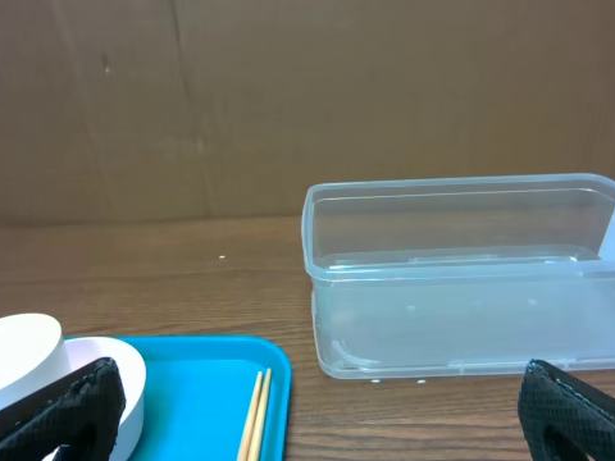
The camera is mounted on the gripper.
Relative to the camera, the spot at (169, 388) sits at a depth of 33 cm.
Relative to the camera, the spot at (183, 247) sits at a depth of 57 cm.
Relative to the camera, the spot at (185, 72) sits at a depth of 55 cm.
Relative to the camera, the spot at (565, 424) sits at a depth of 8 cm.
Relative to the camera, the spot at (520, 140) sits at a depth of 58 cm.
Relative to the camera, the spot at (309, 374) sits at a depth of 34 cm.
